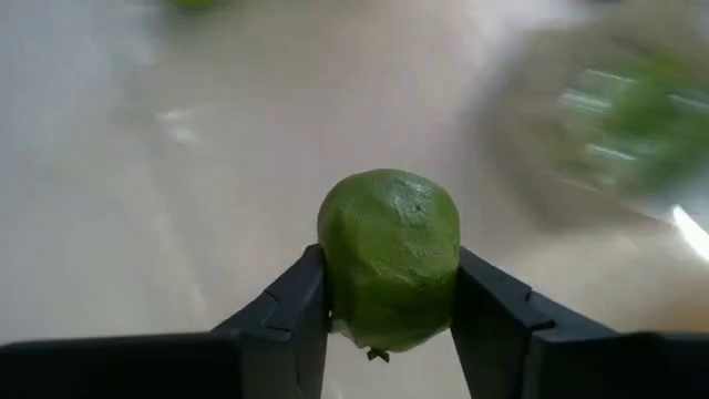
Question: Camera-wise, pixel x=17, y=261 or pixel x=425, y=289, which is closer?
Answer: It looks like pixel x=425, y=289 is nearer.

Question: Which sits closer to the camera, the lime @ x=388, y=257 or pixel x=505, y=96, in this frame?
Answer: the lime @ x=388, y=257

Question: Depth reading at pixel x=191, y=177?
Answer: 218mm.

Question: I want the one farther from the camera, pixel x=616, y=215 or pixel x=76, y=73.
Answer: Pixel x=616, y=215 sits farther back.

